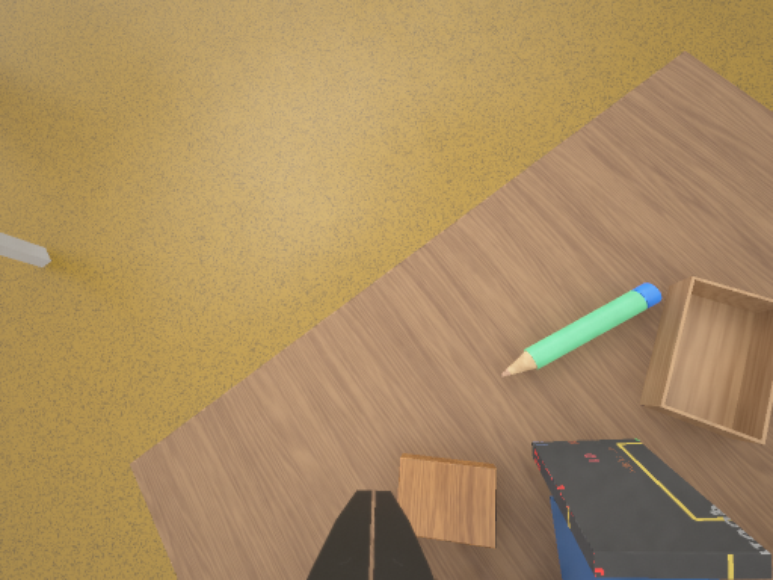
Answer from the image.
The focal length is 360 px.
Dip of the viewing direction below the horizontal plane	73 degrees
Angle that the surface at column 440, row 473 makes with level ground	0 degrees
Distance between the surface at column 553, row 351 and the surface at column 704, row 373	102 mm
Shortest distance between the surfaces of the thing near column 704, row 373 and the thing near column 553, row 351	7 mm
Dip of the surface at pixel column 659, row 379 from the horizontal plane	89 degrees
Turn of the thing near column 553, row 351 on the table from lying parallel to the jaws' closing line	29 degrees
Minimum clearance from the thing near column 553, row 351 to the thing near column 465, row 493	59 mm
